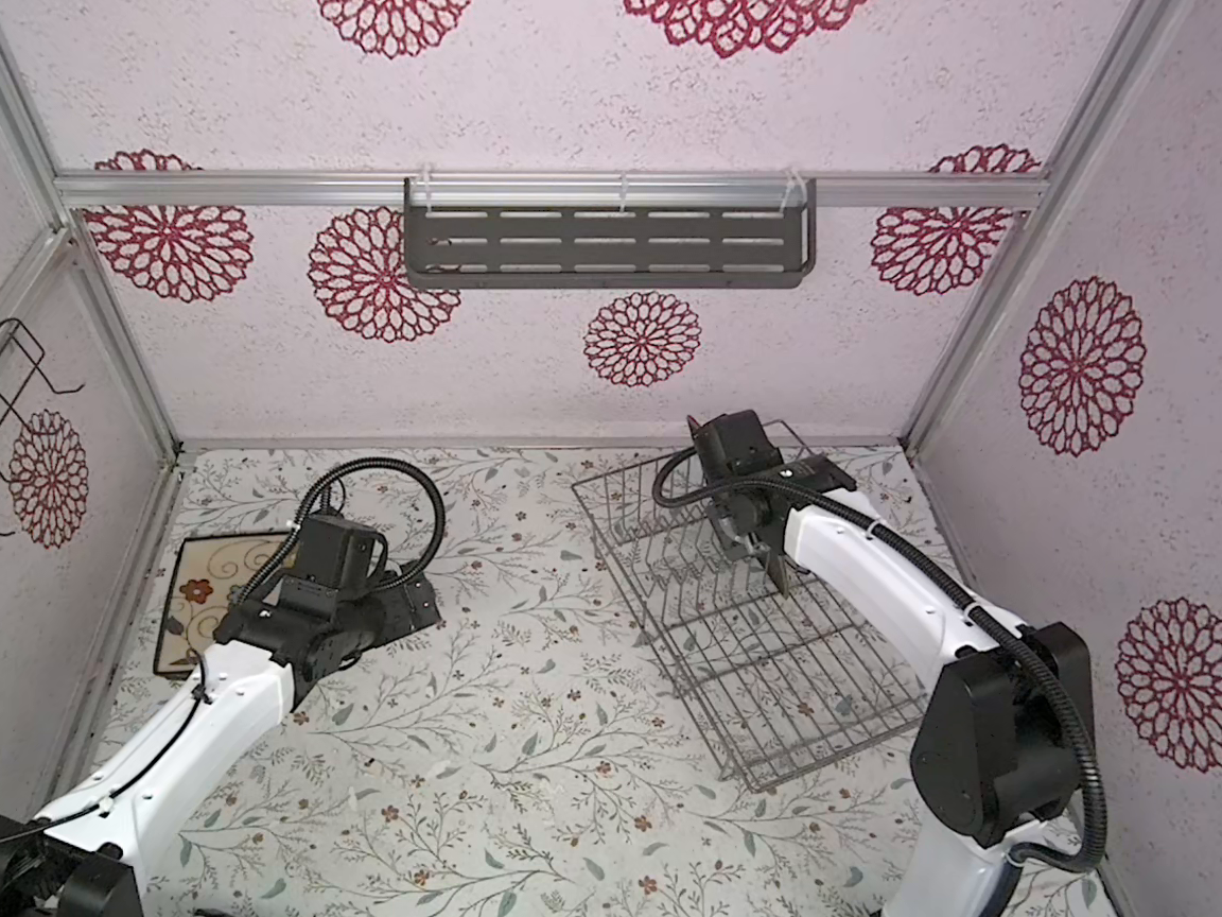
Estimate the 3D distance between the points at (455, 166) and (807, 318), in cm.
53.9
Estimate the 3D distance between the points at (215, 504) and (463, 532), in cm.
37.3
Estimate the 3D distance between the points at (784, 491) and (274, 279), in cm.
73.6
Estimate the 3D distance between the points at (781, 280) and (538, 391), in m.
0.40
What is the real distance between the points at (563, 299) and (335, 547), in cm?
59.3
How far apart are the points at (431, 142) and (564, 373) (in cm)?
39.1
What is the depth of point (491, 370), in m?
1.19
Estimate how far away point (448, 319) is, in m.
1.11
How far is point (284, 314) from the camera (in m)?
1.10
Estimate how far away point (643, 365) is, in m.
1.18
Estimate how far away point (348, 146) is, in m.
0.92
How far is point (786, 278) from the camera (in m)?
0.96
